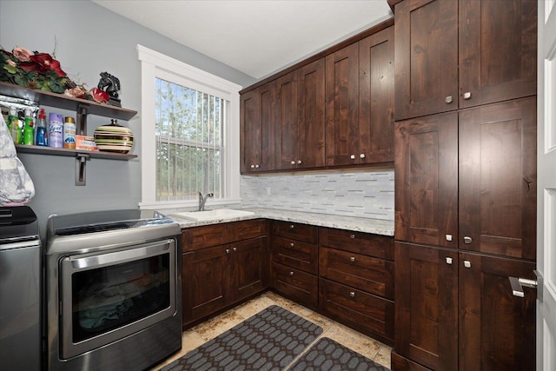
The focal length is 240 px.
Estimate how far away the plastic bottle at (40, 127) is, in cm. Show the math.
Edge pixels: (41, 108), (41, 146)
Real size ≈ 27.2 cm
Size in pixels = 146 - 108 = 38 px
Distance from the camera = focal length * real size / size in pixels = 240 * 27.2 / 38 = 171.8 cm
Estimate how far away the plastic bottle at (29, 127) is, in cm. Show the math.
Edge pixels: (29, 109), (28, 145)
Real size ≈ 25.2 cm
Size in pixels = sqrt((29 - 28)^2 + (145 - 109)^2) = 36 px
Distance from the camera = focal length * real size / size in pixels = 240 * 25.2 / 36 = 168.0 cm
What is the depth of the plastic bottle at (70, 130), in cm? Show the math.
Edge pixels: (69, 116), (69, 149)
Real size ≈ 24.8 cm
Size in pixels = 149 - 116 = 33 px
Distance from the camera = focal length * real size / size in pixels = 240 * 24.8 / 33 = 180.4 cm
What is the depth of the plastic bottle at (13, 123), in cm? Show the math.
Edge pixels: (12, 107), (14, 144)
Real size ≈ 25.1 cm
Size in pixels = sqrt((14 - 12)^2 + (144 - 107)^2) = 37 px
Distance from the camera = focal length * real size / size in pixels = 240 * 25.1 / 37 = 162.8 cm
